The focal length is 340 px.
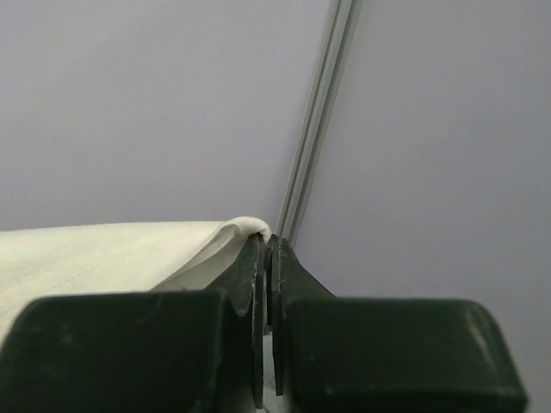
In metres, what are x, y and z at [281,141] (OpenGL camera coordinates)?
(0.009, 0.107, -0.561)

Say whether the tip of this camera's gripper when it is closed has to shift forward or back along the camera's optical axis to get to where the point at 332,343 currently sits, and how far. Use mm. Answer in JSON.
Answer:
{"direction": "back", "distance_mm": 118}

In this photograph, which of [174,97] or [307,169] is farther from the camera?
[307,169]

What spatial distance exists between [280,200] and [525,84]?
0.400 m

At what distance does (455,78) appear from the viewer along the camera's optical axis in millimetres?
359

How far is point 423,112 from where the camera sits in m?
0.396

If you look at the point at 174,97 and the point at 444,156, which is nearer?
the point at 444,156

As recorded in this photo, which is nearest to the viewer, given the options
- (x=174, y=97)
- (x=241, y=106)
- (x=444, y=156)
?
(x=444, y=156)

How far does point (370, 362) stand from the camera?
1.20 inches

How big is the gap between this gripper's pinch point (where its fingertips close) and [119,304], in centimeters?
11.6

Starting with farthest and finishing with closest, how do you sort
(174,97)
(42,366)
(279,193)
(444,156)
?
(279,193), (174,97), (444,156), (42,366)

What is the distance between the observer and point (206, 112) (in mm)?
484

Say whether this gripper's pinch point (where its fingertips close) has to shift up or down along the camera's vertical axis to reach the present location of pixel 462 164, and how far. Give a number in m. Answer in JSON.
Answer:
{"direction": "up", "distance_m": 0.062}

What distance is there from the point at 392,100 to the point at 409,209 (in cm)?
14.3

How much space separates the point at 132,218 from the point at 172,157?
11.7 centimetres

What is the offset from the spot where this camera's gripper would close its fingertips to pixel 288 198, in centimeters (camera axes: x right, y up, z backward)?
(2.5, 3.2, -46.7)

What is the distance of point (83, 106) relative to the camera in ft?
1.366

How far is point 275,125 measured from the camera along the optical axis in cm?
54.1

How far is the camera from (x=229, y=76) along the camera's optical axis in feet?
1.551

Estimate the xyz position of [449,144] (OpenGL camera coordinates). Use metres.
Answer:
(0.191, 0.068, -0.369)

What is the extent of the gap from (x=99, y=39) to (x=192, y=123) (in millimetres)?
149

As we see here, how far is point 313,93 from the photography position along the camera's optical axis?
0.531 m

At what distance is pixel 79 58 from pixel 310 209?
0.404 meters

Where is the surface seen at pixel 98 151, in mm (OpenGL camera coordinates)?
(-240, 73, -450)

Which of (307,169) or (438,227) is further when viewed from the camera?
(307,169)

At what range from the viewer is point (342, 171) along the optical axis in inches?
20.68

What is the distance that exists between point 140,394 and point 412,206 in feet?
1.406
